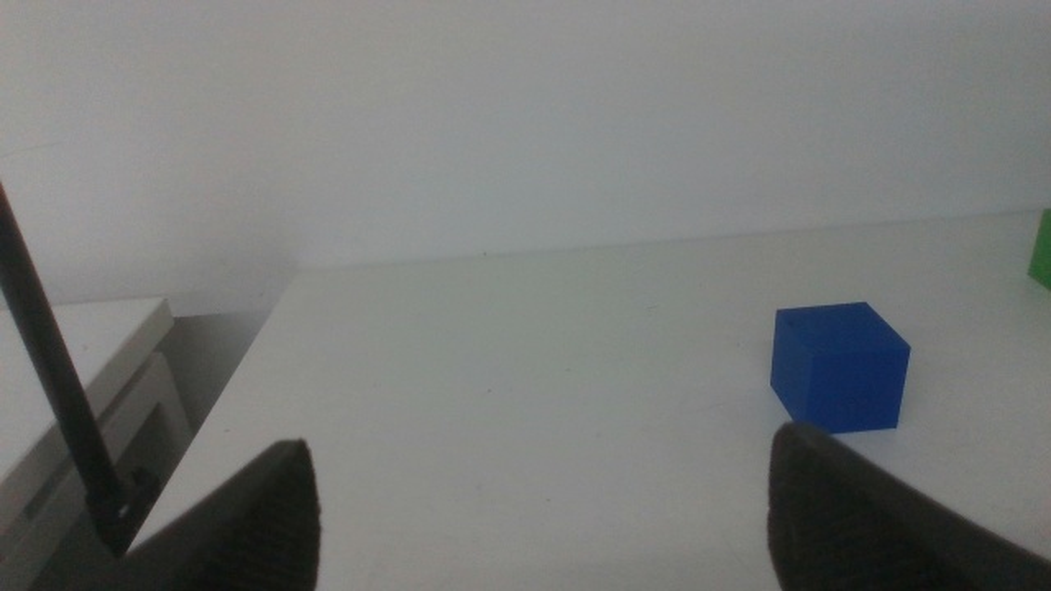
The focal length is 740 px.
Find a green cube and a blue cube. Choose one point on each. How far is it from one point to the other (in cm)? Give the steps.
Green cube: pixel (1041, 251), depth ≈ 52.9 cm
Blue cube: pixel (841, 352), depth ≈ 37.1 cm
Offset across the image ≈ 21.8 cm
Depth offset = 52.9 - 37.1 = 15.8 cm
Distance = sqrt(offset across the image^2 + depth offset^2) = sqrt(21.8^2 + 15.8^2) = 26.9 cm
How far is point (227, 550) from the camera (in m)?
0.088
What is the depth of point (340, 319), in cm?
58.1
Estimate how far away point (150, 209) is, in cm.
64.5
